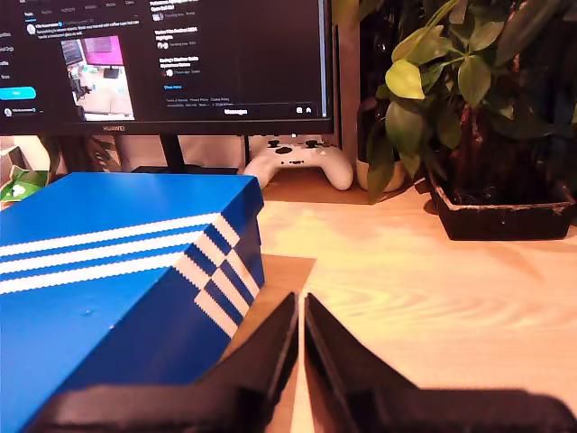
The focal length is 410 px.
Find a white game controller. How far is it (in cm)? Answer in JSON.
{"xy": [313, 153], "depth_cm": 59.1}
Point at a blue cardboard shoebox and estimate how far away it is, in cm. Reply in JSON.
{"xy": [132, 277], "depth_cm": 23.3}
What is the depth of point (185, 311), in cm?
26.2
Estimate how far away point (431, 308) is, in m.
0.35
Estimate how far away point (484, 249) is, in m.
0.42
